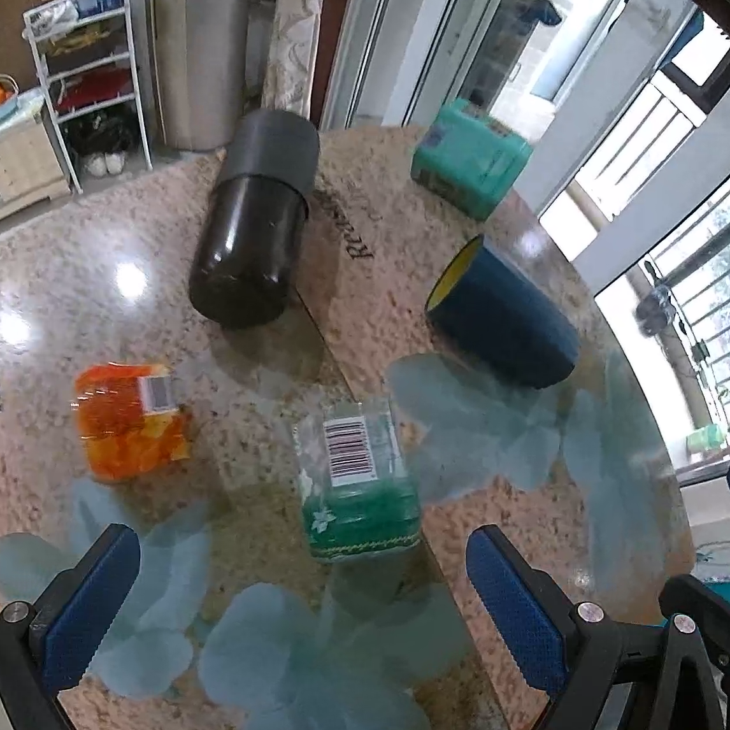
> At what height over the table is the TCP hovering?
0.110 meters
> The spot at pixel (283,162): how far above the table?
0.071 meters
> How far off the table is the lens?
0.244 meters
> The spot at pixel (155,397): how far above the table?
0.056 meters
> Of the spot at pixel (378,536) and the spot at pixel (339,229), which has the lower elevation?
The spot at pixel (339,229)
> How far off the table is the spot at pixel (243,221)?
0.066 meters
